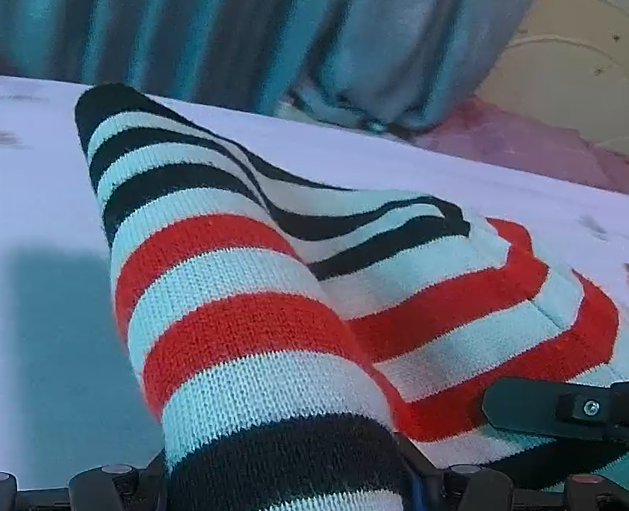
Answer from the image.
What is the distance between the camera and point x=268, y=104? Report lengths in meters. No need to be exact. 1.66 meters.
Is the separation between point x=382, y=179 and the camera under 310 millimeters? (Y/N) N.
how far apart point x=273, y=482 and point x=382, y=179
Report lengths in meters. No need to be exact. 0.51 meters.
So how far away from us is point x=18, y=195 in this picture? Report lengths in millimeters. 359 millimeters.
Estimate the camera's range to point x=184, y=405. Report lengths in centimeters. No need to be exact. 11 centimeters.
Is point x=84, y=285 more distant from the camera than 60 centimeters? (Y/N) N.
